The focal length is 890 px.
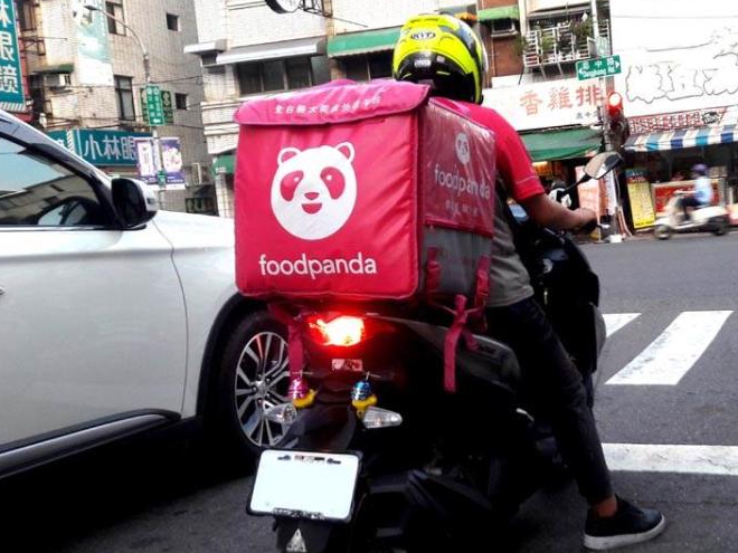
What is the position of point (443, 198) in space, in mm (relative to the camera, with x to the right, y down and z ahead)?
(200, -210, 2363)

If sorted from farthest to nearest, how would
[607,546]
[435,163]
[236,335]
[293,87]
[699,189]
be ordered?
[293,87] > [699,189] > [236,335] > [607,546] > [435,163]

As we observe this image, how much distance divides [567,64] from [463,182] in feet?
73.9

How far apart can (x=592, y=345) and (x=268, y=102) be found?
1.66m

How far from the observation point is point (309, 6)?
26.0m

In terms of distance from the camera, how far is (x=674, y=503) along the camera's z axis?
11.1 ft

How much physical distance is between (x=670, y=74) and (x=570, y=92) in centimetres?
257

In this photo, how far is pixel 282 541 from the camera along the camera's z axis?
2368 mm

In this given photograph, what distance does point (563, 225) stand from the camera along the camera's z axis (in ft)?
9.72

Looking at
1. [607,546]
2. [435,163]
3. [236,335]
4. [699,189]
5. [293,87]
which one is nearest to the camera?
[435,163]

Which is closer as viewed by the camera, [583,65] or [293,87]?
[583,65]

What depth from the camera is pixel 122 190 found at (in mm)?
3605

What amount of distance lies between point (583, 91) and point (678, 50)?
2.56 meters

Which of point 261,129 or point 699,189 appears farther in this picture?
point 699,189

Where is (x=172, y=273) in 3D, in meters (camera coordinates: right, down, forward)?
(-0.82, -0.02, 3.77)

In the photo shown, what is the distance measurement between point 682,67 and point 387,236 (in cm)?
2176

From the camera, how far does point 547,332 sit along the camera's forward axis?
9.43ft

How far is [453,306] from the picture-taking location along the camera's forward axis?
8.20 feet

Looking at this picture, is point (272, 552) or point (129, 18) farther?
point (129, 18)

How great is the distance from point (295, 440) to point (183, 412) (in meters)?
1.41

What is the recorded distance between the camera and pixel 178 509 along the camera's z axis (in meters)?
3.83

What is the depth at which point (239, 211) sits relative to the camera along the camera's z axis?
249 centimetres

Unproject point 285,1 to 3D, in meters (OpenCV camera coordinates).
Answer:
(-2.24, -7.43, 23.85)
